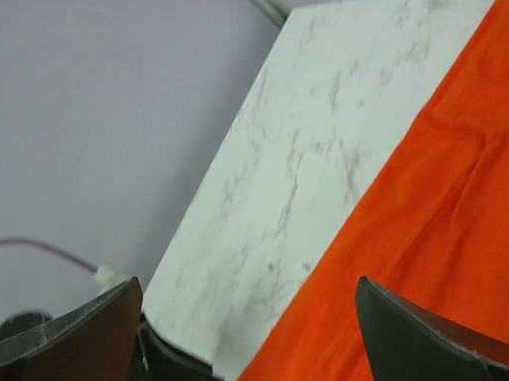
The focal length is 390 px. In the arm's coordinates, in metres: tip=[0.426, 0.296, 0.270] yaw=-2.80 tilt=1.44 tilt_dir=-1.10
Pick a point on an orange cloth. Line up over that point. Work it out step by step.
Orange cloth: at (460, 224)
Spot straight below the gripper: (469, 370)
Error right in the picture ≈ 0.029 m, ignoring height (the point only appears left of the landing spot because of the viewpoint)
Error up in the picture ≈ 0.119 m
Picture right, in the arm's axes = (cos(yaw), sin(yaw)) = (cos(-2.80), sin(-2.80)) = (-0.942, -0.335)
Picture up, in the arm's axes = (-sin(yaw), cos(yaw)) = (0.335, -0.942)
Move = error right × picture right + error up × picture up = 0.029 × (-0.942, -0.335) + 0.119 × (0.335, -0.942) = (0.013, -0.122) m
Goal = tip + move = (0.426, 0.296) + (0.013, -0.122) = (0.439, 0.174) m
Length of the move = √(0.013² + (-0.122)²) = 0.123 m
Lined up already (within 0.02 m)? 0.123 ≥ 0.02, so no
